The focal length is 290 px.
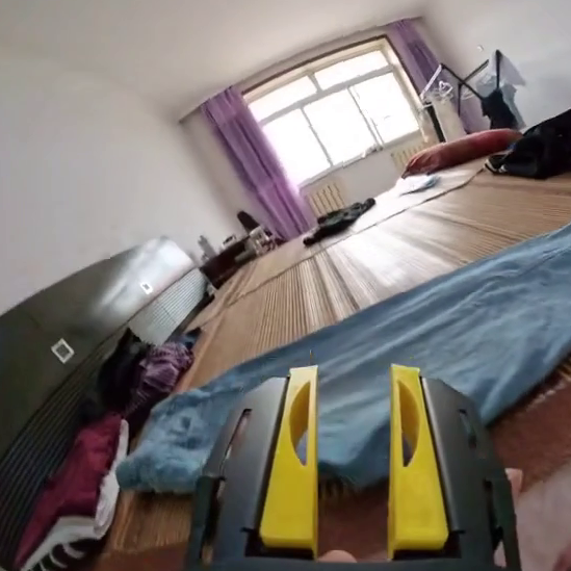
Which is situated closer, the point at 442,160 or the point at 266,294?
the point at 266,294

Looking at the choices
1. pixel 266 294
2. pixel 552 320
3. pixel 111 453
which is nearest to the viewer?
pixel 552 320

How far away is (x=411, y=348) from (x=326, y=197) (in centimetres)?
549.0

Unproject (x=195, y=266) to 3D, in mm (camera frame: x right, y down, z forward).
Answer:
(-1033, -242, 3395)

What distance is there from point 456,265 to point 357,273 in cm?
40.7

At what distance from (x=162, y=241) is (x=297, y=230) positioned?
287.0 centimetres

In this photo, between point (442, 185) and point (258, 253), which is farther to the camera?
point (258, 253)

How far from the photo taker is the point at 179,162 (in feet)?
16.39

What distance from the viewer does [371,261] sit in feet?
3.63

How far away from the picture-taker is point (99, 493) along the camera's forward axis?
1.937 feet

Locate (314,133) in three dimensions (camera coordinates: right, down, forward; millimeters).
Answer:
(437, -2987, 5533)

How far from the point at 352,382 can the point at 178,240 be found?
339.2 cm

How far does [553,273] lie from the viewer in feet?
1.45

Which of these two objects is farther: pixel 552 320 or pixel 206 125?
pixel 206 125

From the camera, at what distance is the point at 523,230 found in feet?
2.30

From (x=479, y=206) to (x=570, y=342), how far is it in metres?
0.95

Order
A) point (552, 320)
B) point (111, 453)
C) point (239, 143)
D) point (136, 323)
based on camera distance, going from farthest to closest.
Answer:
1. point (239, 143)
2. point (136, 323)
3. point (111, 453)
4. point (552, 320)

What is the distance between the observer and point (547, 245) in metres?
0.54

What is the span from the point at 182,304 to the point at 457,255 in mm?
2437

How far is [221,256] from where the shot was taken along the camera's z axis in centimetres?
363.1

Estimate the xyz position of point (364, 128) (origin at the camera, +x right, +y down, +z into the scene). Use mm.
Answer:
(1355, -3131, 5359)

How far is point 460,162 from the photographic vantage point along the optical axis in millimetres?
2005

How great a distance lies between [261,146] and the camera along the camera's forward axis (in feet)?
17.82
